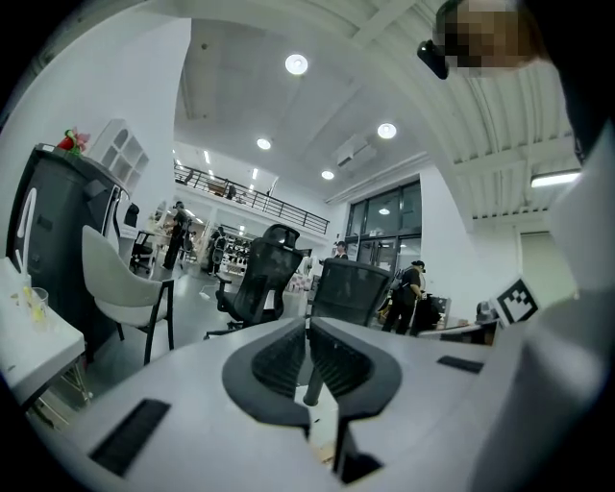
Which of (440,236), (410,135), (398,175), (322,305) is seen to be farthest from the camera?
(398,175)

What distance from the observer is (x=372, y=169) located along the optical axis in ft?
16.877

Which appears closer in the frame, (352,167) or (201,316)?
(201,316)

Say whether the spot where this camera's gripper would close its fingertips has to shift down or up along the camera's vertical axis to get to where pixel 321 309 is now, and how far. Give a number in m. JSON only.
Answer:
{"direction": "down", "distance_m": 0.414}

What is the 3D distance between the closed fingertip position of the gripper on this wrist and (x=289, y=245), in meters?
1.048

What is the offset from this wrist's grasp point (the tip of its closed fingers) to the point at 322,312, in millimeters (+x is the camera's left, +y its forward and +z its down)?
(-101, 881, 435)

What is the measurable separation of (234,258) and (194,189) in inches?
123.82

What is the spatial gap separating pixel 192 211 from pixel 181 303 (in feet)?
16.378

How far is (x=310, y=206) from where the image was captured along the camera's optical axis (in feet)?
22.766

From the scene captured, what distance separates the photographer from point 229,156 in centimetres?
538.8

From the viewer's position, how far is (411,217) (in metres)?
4.009

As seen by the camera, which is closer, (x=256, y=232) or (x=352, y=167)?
(x=352, y=167)

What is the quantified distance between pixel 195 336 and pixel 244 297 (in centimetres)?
70.9

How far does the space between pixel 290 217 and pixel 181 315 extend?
563.1 centimetres

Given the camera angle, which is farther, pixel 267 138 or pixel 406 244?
pixel 267 138

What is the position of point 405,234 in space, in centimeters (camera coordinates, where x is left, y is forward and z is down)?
(-301.9, 399.0, -32.5)

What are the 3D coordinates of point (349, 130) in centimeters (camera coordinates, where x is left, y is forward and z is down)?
(-142.1, 405.7, -391.3)

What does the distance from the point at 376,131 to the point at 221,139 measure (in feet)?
19.368

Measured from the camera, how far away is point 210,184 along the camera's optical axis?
505.0 centimetres

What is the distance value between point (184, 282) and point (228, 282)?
218.5 centimetres

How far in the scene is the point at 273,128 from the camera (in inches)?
173.19

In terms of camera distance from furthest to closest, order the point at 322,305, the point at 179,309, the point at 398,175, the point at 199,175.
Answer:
the point at 199,175
the point at 398,175
the point at 179,309
the point at 322,305

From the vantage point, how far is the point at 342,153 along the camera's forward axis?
14.989ft

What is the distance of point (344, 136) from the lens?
4.355m

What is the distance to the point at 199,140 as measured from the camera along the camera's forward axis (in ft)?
14.852

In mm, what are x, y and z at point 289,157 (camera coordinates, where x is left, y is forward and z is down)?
(746, 5584, -3759)

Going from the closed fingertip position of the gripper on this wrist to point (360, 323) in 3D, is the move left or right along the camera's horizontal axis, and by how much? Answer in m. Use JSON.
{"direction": "right", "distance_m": 0.395}
